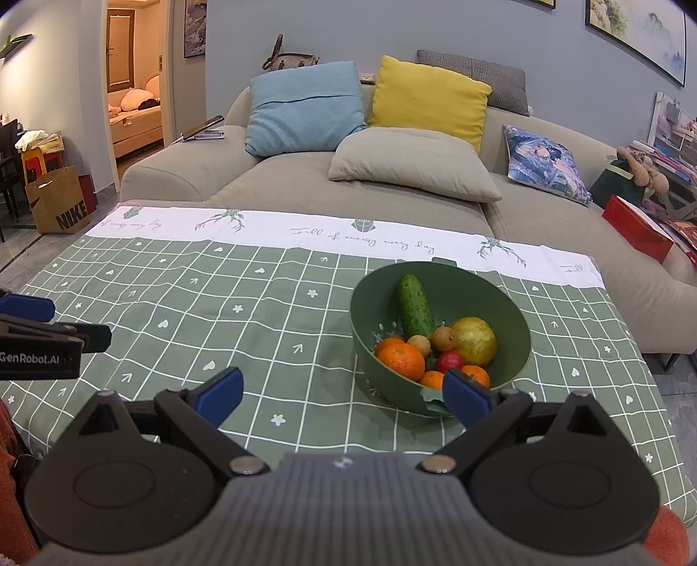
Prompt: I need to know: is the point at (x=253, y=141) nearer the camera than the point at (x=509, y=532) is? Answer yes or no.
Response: No.

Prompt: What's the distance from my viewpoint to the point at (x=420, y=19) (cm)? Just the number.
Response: 102.1

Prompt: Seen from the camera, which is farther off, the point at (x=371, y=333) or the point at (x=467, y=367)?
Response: point at (x=371, y=333)

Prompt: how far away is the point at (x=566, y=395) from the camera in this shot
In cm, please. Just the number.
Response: 32.6

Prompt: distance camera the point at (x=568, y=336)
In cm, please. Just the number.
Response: 41.2

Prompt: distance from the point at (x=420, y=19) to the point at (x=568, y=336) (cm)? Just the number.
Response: 140.6

